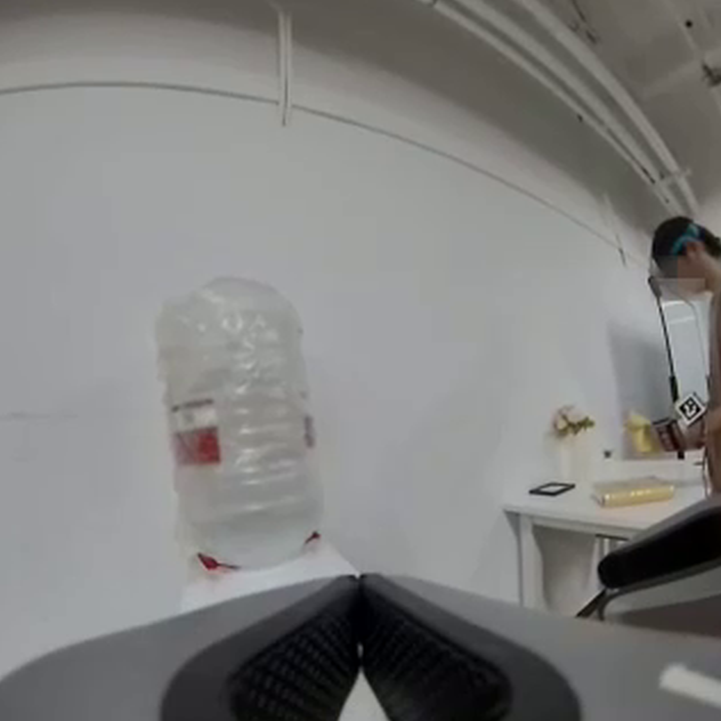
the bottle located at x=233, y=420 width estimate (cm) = 24
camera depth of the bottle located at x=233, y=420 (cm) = 51
